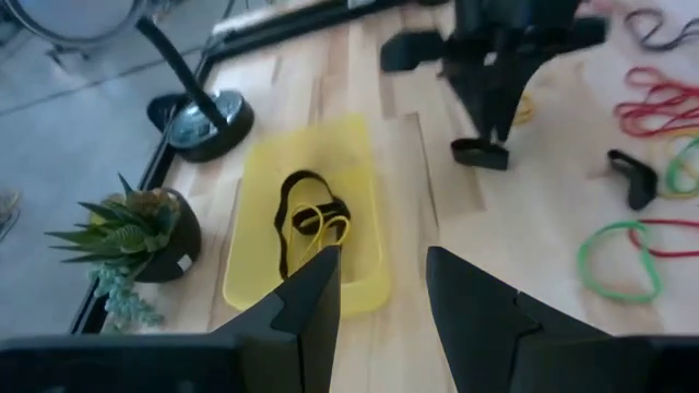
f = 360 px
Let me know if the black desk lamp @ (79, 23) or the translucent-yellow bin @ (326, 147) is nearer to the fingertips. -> The translucent-yellow bin is the nearer one.
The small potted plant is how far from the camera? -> Around 30.3 cm.
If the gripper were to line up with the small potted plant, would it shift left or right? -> Looks like left.
